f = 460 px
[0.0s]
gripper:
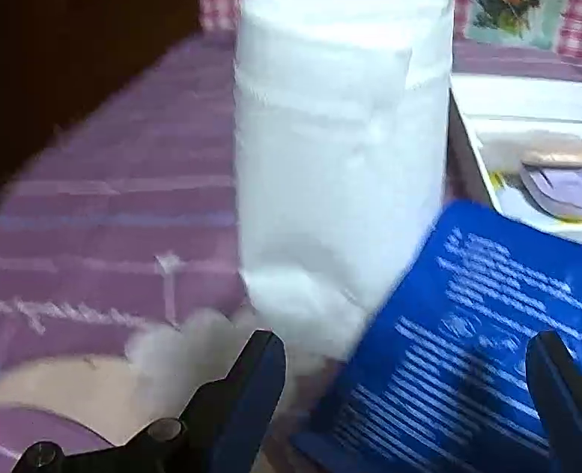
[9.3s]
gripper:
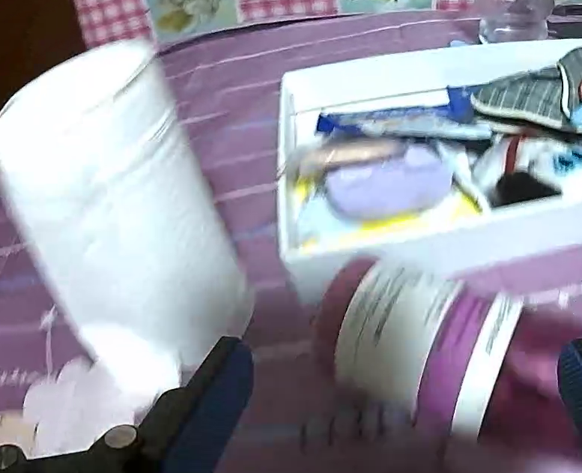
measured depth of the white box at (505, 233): 20.2 cm
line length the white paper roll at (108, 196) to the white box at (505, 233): 17.4 cm
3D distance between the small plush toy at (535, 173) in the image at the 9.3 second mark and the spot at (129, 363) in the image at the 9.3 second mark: 22.5 cm
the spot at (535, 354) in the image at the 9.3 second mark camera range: 12.8 cm
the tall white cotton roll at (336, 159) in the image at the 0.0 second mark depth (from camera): 15.0 cm
